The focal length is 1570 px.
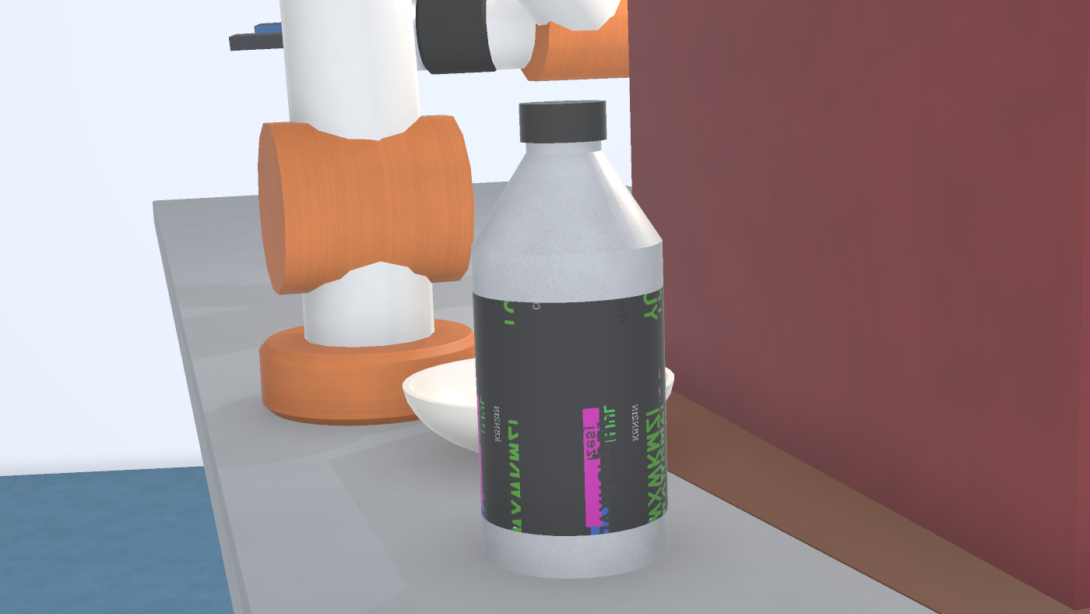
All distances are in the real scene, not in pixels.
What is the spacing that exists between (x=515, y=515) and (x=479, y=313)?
7.0cm

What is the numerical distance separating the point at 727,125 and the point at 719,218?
0.04 metres

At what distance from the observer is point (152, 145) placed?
3.64m

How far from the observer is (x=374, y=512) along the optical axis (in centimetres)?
61.7

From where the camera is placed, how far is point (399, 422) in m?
0.76

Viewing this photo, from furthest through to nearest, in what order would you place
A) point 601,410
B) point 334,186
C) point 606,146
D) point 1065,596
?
point 606,146
point 334,186
point 601,410
point 1065,596

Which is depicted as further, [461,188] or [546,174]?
[461,188]

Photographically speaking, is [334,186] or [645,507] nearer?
[645,507]

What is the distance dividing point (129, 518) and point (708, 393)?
2798 millimetres

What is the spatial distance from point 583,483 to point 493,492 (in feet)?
0.12

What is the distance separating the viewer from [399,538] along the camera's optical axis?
22.91 inches

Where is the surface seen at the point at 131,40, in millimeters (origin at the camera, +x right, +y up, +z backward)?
(-946, 609, -3598)

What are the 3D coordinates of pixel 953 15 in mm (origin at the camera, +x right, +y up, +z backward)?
(137, 98, -527)

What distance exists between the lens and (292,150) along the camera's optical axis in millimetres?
751

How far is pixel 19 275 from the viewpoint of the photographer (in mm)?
3665

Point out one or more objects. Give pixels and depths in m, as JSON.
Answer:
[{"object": "bottle", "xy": [570, 359], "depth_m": 0.520}]

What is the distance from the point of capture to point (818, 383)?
0.65m

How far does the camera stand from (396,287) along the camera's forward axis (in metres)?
0.78
